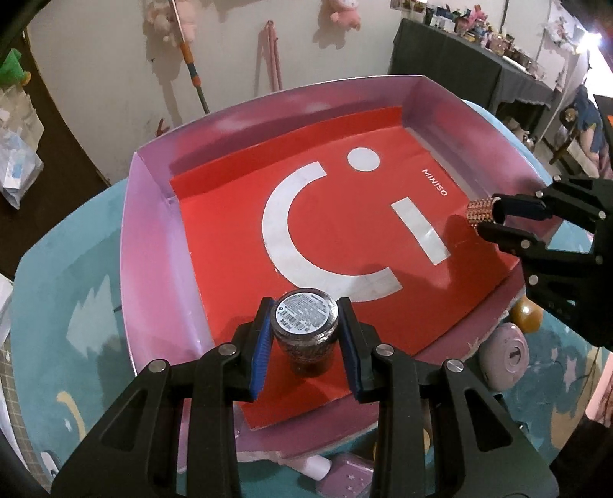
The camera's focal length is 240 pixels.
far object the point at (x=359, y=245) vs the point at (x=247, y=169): the point at (x=247, y=169)
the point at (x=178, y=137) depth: 161 millimeters
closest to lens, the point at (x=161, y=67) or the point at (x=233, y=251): the point at (x=233, y=251)
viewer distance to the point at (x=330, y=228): 183 millimeters
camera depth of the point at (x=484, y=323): 113 millimeters
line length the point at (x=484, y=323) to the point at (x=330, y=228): 134 millimeters
